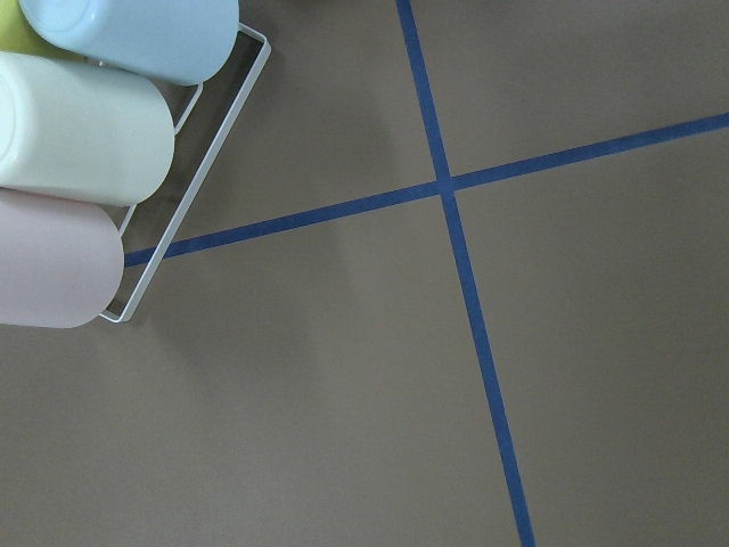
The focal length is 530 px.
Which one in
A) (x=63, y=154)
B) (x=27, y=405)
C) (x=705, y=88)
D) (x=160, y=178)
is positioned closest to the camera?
(x=63, y=154)

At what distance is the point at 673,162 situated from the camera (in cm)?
37.9

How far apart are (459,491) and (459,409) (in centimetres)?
6.0

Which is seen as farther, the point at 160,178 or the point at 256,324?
the point at 256,324

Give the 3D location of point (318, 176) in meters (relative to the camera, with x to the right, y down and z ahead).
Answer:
(-0.035, -0.075, 0.395)

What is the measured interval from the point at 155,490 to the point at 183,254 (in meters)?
0.180

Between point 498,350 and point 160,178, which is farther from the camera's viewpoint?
point 498,350

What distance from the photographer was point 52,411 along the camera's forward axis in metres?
0.406

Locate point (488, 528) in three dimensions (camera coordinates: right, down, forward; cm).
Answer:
(9.0, 18.3, 38.5)

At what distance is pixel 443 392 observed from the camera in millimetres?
388

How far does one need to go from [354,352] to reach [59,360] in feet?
0.745

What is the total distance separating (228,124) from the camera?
39.5 cm

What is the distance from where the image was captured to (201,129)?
1.305 ft

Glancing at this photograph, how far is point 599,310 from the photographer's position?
38.1cm

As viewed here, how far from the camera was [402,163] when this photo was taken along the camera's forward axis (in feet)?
1.284

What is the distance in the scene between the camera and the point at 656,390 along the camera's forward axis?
0.378 m

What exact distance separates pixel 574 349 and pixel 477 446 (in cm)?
9.9

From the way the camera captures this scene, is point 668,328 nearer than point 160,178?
No

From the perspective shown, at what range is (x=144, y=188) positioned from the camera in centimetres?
30.2

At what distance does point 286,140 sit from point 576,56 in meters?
0.221

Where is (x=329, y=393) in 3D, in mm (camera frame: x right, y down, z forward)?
(-26, 87, 393)

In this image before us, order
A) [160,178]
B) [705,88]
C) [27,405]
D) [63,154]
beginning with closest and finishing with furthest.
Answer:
[63,154], [160,178], [705,88], [27,405]

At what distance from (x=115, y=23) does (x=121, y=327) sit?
230 millimetres
